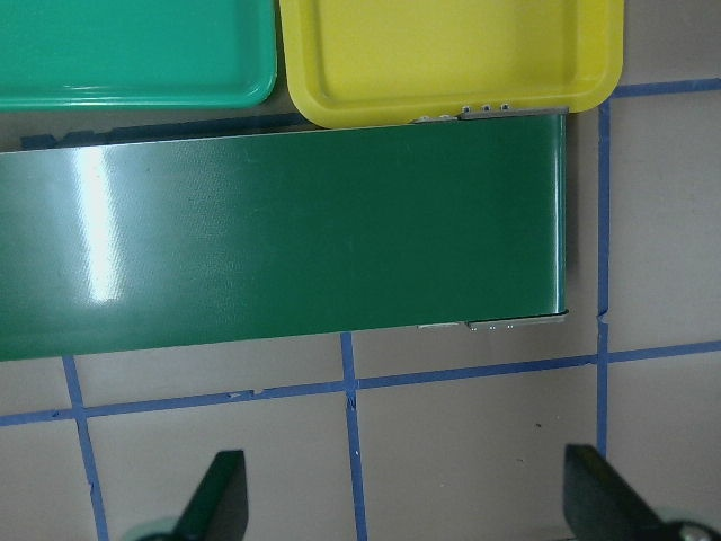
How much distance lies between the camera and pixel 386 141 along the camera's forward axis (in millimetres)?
373

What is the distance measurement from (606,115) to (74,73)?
44.0 cm

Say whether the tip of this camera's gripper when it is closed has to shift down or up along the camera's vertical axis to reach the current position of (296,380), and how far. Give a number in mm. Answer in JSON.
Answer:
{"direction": "down", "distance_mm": 41}

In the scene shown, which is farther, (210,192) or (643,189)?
(643,189)

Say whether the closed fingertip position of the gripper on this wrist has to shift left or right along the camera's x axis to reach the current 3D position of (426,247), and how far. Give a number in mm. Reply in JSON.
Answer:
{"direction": "right", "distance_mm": 36}

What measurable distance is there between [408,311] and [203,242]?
0.159m

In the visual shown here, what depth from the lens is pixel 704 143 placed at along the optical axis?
0.457 metres

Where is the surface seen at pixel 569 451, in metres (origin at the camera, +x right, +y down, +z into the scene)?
(0.056, 0.048, 0.141)

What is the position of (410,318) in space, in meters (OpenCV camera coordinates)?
(0.037, 0.035, 0.397)

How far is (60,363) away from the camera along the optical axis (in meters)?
0.461

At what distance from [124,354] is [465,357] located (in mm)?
307

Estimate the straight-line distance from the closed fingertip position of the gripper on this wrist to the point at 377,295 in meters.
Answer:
0.235

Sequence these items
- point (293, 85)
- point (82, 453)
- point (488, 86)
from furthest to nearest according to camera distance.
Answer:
point (82, 453) > point (488, 86) > point (293, 85)

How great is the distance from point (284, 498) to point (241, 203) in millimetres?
295

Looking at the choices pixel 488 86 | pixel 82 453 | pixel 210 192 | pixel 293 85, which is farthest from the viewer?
pixel 82 453

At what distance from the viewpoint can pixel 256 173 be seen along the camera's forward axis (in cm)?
37.2

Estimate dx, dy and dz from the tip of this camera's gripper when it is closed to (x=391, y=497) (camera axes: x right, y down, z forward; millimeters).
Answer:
(16, 161, 348)

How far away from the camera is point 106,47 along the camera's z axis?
0.412 meters

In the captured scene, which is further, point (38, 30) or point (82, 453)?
point (82, 453)

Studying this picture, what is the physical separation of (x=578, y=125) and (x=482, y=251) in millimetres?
155

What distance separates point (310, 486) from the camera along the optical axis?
0.500 metres

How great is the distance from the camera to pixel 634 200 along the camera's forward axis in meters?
0.464

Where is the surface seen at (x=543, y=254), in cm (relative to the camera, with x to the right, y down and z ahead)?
(13.7, -1.4, 39.5)

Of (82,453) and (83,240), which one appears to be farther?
(82,453)

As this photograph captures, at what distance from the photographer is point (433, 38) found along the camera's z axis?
0.426 m

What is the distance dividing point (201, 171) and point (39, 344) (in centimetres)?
17.6

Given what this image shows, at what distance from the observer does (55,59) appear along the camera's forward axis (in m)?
0.411
